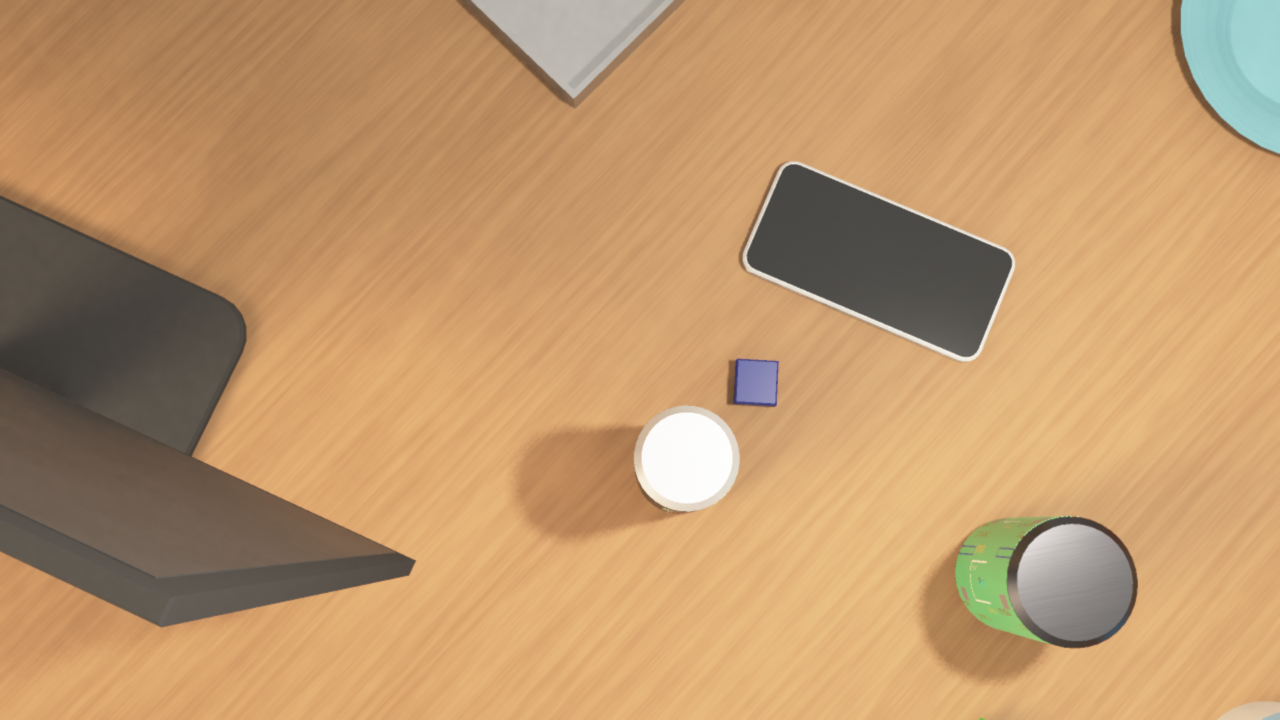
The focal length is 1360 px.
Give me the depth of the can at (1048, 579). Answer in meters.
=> 0.681
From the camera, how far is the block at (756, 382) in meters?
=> 0.803
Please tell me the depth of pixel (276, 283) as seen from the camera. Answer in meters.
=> 0.824
